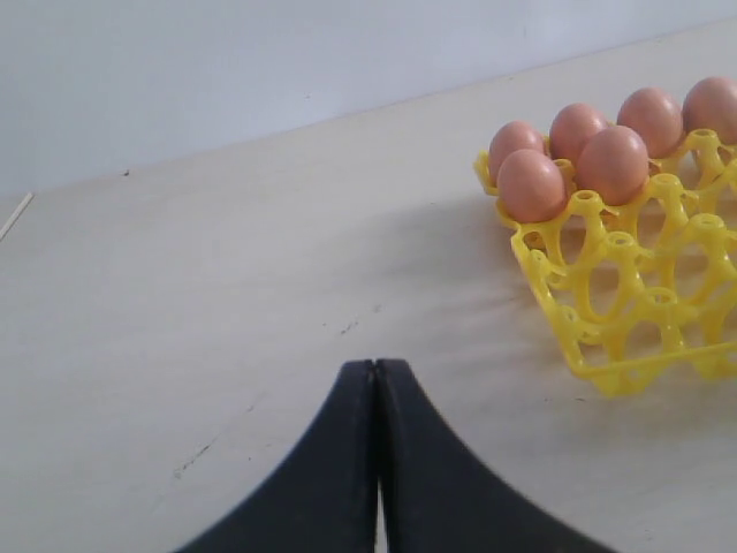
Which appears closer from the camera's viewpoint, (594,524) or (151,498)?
(594,524)

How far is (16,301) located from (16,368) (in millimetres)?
93

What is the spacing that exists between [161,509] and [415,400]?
24.9cm

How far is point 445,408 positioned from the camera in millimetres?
303

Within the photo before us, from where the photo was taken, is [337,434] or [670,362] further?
[670,362]

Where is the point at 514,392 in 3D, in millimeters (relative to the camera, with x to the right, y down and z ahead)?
(80, 76, 307)

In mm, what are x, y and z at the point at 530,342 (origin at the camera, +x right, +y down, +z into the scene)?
(95, 53, 331)

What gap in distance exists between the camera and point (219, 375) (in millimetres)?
363

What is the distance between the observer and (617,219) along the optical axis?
366mm

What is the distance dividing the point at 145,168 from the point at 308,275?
1.121 ft

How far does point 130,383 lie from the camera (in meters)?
0.374

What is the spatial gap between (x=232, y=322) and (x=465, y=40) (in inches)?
16.90

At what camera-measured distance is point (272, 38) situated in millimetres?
610

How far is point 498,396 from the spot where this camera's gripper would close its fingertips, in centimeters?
20.5

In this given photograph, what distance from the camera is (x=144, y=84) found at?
0.616 meters

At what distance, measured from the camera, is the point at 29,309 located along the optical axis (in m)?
0.470

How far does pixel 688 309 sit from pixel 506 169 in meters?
0.134

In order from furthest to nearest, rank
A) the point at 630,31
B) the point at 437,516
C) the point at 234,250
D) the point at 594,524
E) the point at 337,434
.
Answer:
the point at 630,31
the point at 234,250
the point at 594,524
the point at 337,434
the point at 437,516

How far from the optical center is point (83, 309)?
455 millimetres

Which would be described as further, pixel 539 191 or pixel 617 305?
pixel 539 191

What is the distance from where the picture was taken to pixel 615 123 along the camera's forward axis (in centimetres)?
41.1

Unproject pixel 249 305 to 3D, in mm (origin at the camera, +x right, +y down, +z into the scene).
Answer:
(-85, 40, 414)

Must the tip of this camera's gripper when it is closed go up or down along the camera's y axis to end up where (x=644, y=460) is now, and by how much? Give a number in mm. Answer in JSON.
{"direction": "down", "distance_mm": 65}

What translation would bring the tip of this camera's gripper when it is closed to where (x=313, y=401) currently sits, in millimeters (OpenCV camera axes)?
(-32, 56, 211)

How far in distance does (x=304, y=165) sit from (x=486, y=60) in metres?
0.253

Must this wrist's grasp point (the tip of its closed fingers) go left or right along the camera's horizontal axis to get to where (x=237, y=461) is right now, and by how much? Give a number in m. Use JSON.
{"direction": "left", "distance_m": 0.071}

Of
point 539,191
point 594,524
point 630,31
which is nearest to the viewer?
point 594,524
